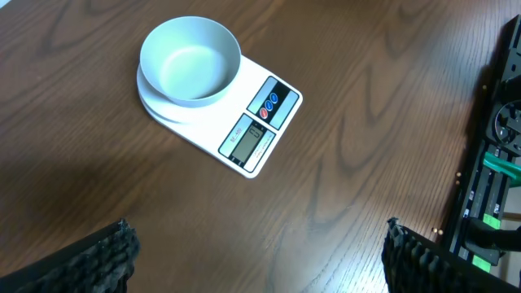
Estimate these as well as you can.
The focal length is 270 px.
how much further forward from fingertips to the round red button
Answer in a sentence.
=> Ignoring sideways offset, the round red button is ahead of the fingertips along the tool axis by 29.0 cm.
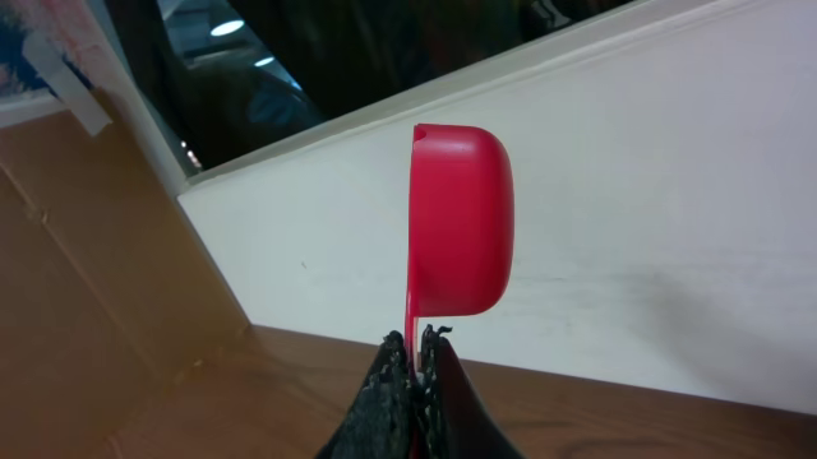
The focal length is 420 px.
how much further forward from fingertips to the red plastic measuring scoop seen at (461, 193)
Answer in a sentence.
=> Ignoring sideways offset, the red plastic measuring scoop is ahead of the fingertips along the tool axis by 1.8 cm.
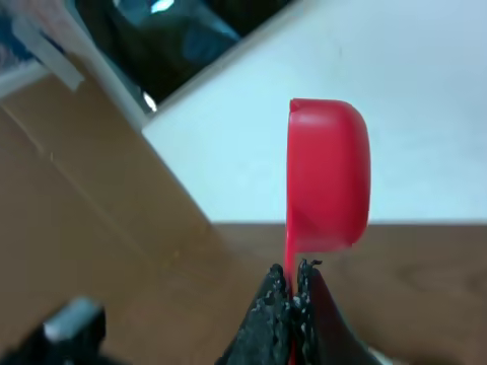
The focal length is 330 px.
how much further forward from fingertips to the red plastic measuring scoop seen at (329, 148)
Answer in a sentence.
=> Ignoring sideways offset, the red plastic measuring scoop is ahead of the fingertips along the tool axis by 1.8 cm.
